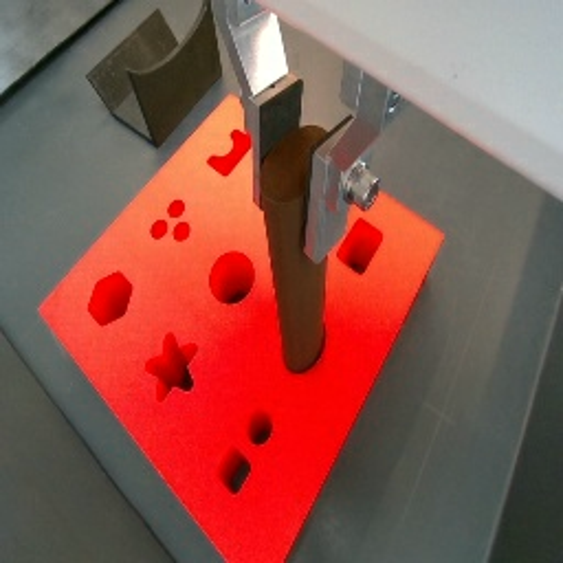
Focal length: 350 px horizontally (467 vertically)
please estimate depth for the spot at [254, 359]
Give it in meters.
0.238 m

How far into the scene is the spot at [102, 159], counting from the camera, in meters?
0.399 m

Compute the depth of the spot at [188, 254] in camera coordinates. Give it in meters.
0.275 m

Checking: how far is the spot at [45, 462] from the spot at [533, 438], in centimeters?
34.4 cm

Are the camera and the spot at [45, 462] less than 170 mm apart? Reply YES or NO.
NO

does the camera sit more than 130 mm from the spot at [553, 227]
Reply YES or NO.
YES

